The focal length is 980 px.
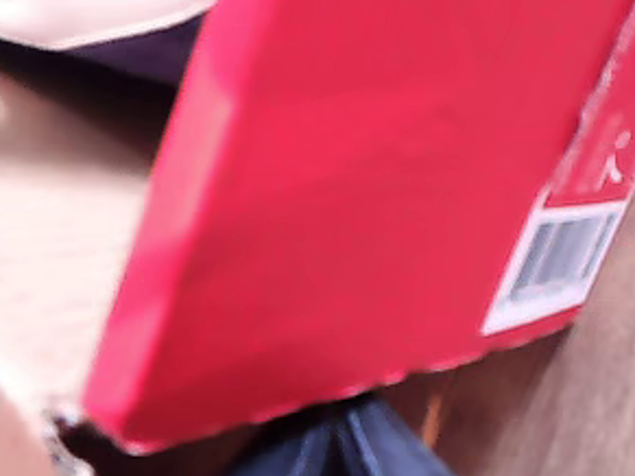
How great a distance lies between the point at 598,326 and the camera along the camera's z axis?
0.580 feet

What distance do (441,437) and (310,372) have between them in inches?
3.90

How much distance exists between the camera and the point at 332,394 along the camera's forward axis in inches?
4.33

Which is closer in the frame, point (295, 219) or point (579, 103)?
point (295, 219)

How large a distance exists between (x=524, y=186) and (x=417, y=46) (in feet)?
0.133

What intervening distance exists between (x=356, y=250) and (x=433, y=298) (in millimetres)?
23

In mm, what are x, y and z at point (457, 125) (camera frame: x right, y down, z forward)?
(15, -12, 103)

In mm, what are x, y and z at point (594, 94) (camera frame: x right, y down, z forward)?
(36, -19, 129)

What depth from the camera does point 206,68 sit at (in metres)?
0.076

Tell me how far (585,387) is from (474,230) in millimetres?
71

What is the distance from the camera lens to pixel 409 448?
0.356ft

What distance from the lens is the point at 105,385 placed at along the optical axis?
83mm

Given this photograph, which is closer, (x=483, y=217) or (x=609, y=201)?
(x=483, y=217)

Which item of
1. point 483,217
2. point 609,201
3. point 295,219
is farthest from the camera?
point 609,201

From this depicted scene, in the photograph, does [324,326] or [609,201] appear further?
[609,201]

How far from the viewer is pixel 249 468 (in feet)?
0.343

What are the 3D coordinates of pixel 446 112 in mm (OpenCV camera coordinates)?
(13, -13, 100)

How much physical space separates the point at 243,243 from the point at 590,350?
110 mm

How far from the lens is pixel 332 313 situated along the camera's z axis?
0.102 meters

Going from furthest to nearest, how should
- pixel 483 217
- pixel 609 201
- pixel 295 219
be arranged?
pixel 609 201
pixel 483 217
pixel 295 219

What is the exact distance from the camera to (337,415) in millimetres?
118

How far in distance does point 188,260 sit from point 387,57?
26 millimetres

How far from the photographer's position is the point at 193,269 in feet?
0.263
